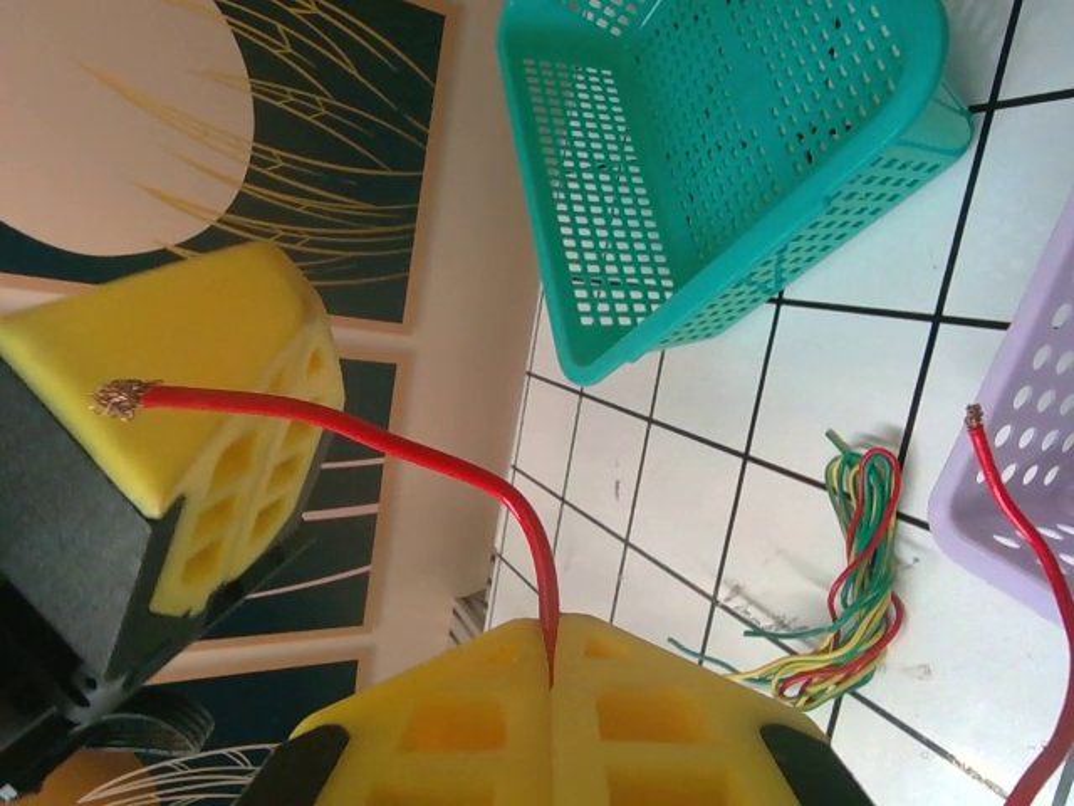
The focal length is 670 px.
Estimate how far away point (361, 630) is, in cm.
76.4
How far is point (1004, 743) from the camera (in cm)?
28.9
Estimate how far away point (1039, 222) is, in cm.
28.7
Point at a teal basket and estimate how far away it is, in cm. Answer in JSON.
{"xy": [710, 143], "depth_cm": 46.3}
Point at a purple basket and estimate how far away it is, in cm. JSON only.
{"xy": [1027, 393], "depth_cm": 23.1}
